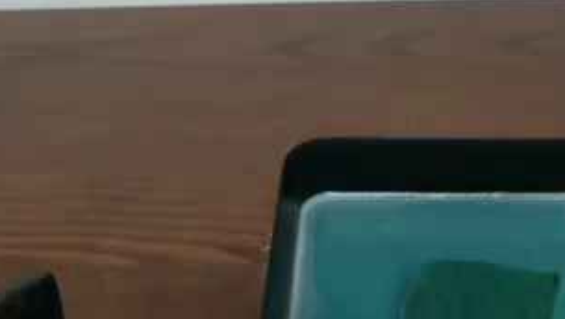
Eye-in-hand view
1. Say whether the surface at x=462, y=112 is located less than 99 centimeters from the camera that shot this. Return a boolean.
True
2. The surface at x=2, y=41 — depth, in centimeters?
About 55.8 centimeters.
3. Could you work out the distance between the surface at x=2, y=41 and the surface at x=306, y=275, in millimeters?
About 402 millimeters.
